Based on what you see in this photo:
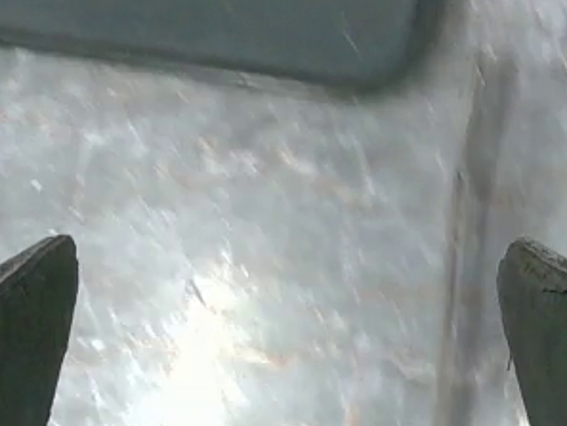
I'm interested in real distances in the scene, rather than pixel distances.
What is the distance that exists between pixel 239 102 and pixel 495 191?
0.400 feet

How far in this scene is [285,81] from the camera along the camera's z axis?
0.335 meters

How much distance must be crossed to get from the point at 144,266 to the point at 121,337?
0.033m

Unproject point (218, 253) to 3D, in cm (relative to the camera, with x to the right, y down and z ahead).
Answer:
(-2.9, 1.8, 33.8)

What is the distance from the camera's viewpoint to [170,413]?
1.096 ft

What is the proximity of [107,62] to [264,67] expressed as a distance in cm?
8.0

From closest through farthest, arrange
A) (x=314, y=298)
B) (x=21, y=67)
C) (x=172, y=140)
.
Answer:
(x=314, y=298) < (x=172, y=140) < (x=21, y=67)

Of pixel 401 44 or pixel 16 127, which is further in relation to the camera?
pixel 16 127

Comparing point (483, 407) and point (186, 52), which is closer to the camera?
point (483, 407)

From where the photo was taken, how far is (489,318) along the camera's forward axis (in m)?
0.307

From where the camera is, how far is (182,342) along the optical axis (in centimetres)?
33.7

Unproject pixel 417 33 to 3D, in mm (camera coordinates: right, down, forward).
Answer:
(59, -79, 325)

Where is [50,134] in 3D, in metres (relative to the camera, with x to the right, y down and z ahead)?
(-0.114, -0.039, 0.367)

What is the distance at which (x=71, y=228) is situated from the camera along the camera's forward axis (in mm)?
357

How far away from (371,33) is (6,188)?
0.192 m

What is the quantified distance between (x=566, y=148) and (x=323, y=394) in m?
0.145

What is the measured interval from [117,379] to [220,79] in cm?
14.4

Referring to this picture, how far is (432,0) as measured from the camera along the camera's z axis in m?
0.326

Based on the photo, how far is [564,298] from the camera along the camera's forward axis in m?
0.115

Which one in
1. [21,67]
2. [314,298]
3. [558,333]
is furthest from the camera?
[21,67]

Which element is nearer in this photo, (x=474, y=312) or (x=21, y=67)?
(x=474, y=312)

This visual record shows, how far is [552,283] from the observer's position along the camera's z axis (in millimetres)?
121

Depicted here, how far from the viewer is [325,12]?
340 millimetres
